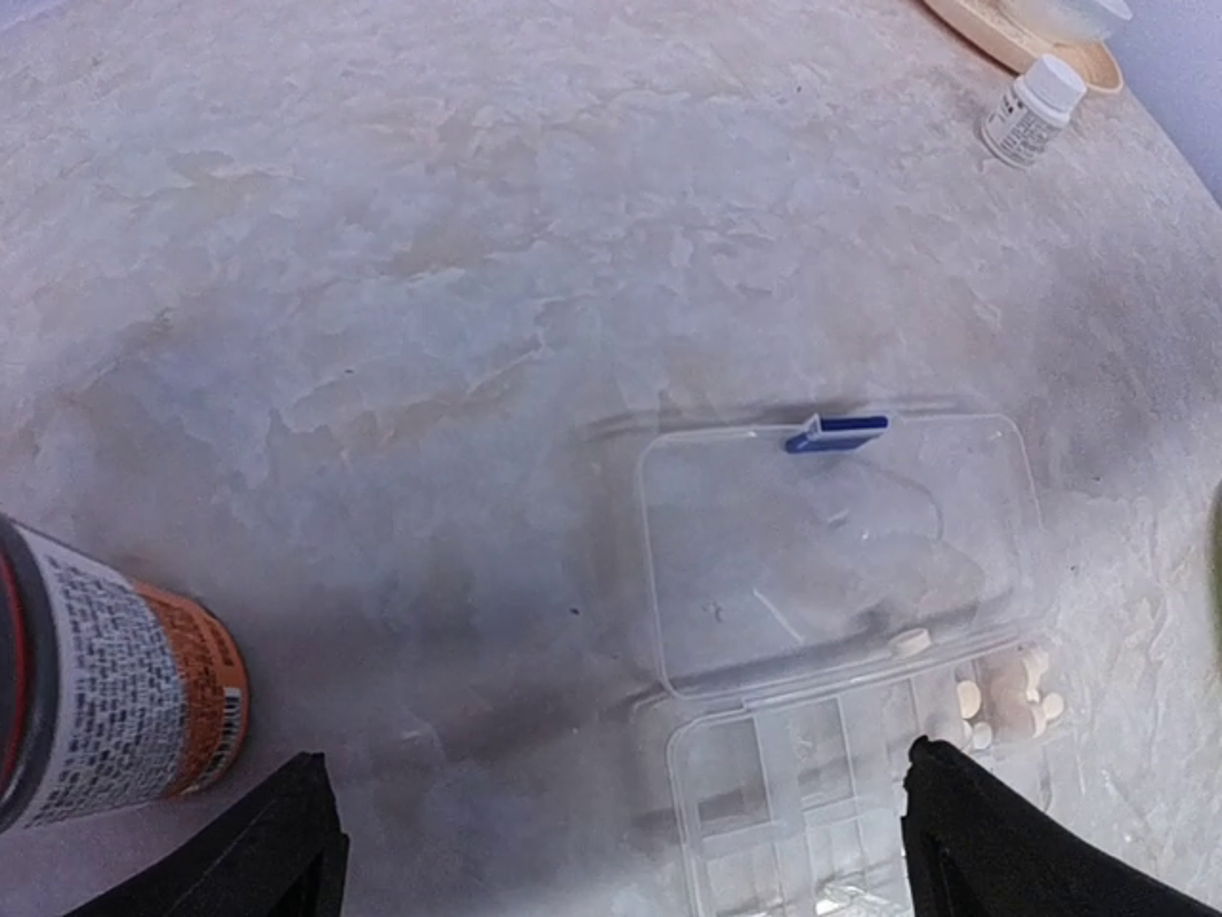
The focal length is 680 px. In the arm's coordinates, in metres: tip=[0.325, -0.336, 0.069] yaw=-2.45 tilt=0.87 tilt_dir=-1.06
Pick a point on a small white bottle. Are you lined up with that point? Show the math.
Small white bottle: at (1033, 113)
Spot straight below the gripper: (568, 770)
Gap right in the image ≈ 0.214 m
Gap up in the image ≈ 0.257 m
Image right, in the arm's axes = (cos(yaw), sin(yaw)) = (cos(-2.45), sin(-2.45)) = (-0.770, -0.638)
Image up, in the arm's axes = (-sin(yaw), cos(yaw)) = (0.638, -0.770)
Move = gap right × image right + gap up × image up = 0.214 × (-0.770, -0.638) + 0.257 × (0.638, -0.770) = (-0.001, -0.334) m
Goal = tip + move = (0.325, -0.336) + (-0.001, -0.334) = (0.324, -0.670) m
Distance to move = √((-0.001)² + (-0.334)²) = 0.334 m
Lined up (within 0.02 m)? 0.334 ≥ 0.02, so no
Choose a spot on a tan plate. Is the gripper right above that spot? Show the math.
Tan plate: at (1003, 37)
Spot straight below the gripper: (568, 770)
Gap right in the image ≈ 0.252 m
Gap up in the image ≈ 0.359 m
Image right, in the arm's axes = (cos(yaw), sin(yaw)) = (cos(-2.45), sin(-2.45)) = (-0.770, -0.638)
Image up, in the arm's axes = (-sin(yaw), cos(yaw)) = (0.638, -0.770)
Move = gap right × image right + gap up × image up = 0.252 × (-0.770, -0.638) + 0.359 × (0.638, -0.770) = (0.035, -0.437) m
Goal = tip + move = (0.325, -0.336) + (0.035, -0.437) = (0.360, -0.773) m
Distance to move = √(0.035² + (-0.437)²) = 0.438 m
Lined up (within 0.02 m)? 0.438 ≥ 0.02, so no
